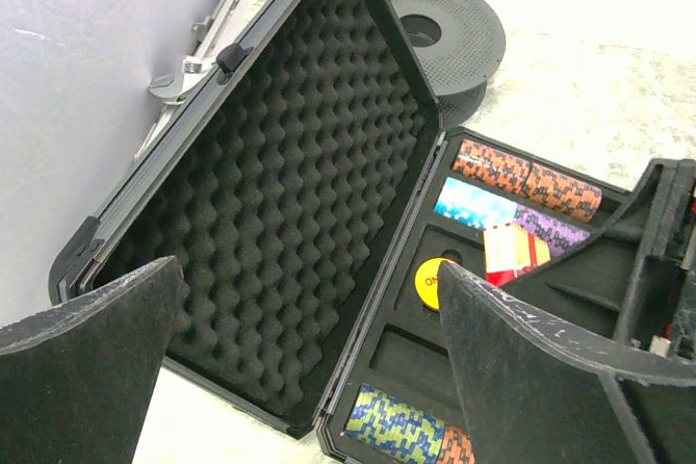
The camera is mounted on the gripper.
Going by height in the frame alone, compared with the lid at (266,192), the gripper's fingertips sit lower.
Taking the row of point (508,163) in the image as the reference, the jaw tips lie below it.
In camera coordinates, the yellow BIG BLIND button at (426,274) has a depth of 40.7 centimetres.
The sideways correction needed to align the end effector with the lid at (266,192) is 3.7 centimetres to the left.
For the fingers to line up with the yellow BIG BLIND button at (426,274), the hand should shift 9.6 centimetres to the right.
